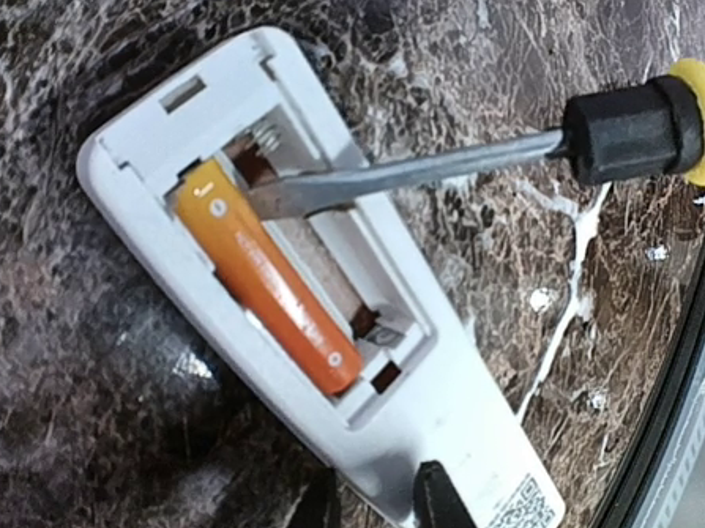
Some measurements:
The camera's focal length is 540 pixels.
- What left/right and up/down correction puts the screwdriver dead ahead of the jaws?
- 4.3 cm to the right; 7.0 cm up
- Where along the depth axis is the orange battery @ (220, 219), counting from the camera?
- 7.2 cm
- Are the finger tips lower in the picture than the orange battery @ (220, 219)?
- Yes
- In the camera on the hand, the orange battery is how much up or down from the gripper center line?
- 5.5 cm up
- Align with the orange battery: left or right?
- Left
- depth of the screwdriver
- 6.4 cm
